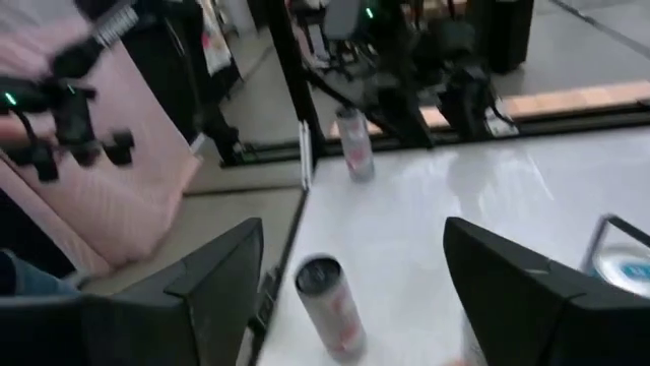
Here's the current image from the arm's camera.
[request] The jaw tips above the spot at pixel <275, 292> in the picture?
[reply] Yes.
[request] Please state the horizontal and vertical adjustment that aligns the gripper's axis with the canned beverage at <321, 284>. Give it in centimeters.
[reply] Left: 1.2 cm, down: 17.2 cm.
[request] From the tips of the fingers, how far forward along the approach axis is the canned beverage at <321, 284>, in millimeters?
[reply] 203 mm.
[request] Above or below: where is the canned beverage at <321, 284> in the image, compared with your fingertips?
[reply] Below.
